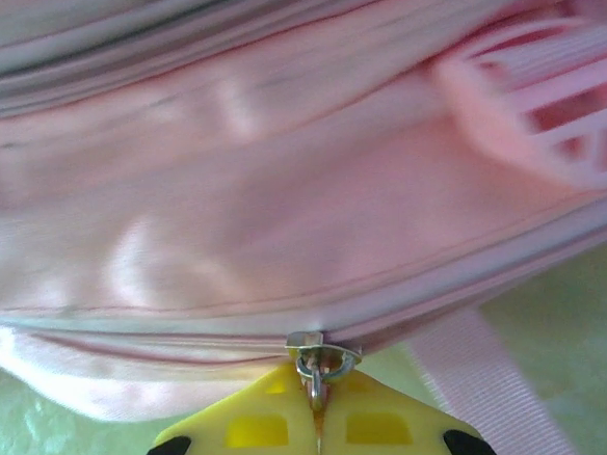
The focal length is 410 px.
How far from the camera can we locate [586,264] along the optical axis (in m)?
0.14

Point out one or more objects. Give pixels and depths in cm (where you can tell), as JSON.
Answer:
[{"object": "main zip", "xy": [321, 344]}, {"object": "pink strap", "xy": [482, 380], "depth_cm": 13.5}]

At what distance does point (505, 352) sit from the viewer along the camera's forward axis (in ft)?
0.44

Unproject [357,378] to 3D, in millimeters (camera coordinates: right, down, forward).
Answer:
(11, 31, 82)

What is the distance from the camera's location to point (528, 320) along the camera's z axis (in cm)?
13.7

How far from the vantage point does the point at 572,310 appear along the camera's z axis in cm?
13.3

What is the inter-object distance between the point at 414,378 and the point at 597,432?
0.179 ft

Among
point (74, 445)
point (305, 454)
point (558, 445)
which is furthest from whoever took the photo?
point (74, 445)

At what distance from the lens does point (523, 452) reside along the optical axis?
12.3 centimetres

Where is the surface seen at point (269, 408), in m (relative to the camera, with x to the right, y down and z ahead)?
(-0.006, 0.033, 0.072)

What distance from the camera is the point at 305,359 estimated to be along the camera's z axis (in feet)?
0.26

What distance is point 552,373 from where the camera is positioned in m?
0.13

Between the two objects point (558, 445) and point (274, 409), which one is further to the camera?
point (558, 445)

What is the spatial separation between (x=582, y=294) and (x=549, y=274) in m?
0.01

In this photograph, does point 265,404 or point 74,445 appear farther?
point 74,445

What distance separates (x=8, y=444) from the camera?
0.20 m

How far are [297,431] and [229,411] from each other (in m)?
0.01
